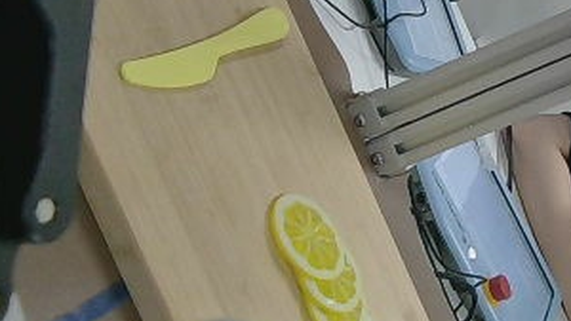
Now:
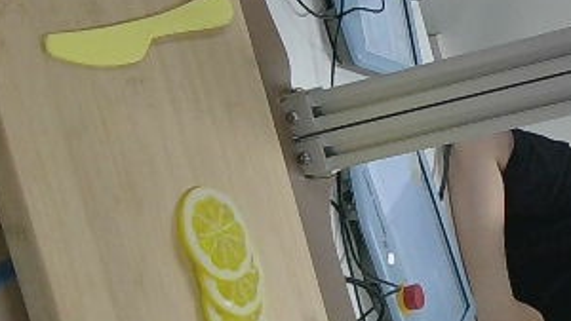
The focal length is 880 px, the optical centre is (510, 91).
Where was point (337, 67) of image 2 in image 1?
[390, 75]
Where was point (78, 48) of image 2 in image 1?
[152, 73]
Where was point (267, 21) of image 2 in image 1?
[320, 31]
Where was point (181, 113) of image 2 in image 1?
[256, 125]
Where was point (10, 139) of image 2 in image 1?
[104, 165]
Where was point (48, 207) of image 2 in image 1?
[149, 226]
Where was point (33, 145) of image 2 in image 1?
[126, 168]
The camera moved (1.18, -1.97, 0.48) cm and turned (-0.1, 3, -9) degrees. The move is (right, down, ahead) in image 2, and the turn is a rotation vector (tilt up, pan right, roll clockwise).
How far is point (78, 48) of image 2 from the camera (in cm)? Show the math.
Same point in image 1: (152, 73)
Lens distortion: small
Without the rotation = (152, 73) rotated by (0.1, -3, 9) degrees = (105, 10)
Shift in y = 10 - 48 = -38 px
Pixels from centre = 10 - 91 = -81 px
Depth = (focal length * move down - pixels from centre * move ahead) / shift = (880 * (-1.97) - (-81) * 0.48) / (-38) = (-1733.6 - (-38.88)) / (-38) = -1694.72 / (-38) = 44.6 cm
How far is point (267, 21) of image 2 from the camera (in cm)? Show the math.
Same point in image 1: (320, 31)
Lens distortion: small
Without the rotation = (320, 31) rotated by (0.1, -3, 9) degrees = (283, -4)
Shift in y = -4 - 21 = -25 px
Pixels from centre = -4 - 91 = -95 px
Depth = (focal length * move down - pixels from centre * move ahead) / shift = (880 * (-1.97) - (-95) * 0.48) / (-25) = (-1733.6 - (-45.6)) / (-25) = -1688 / (-25) = 67.5 cm
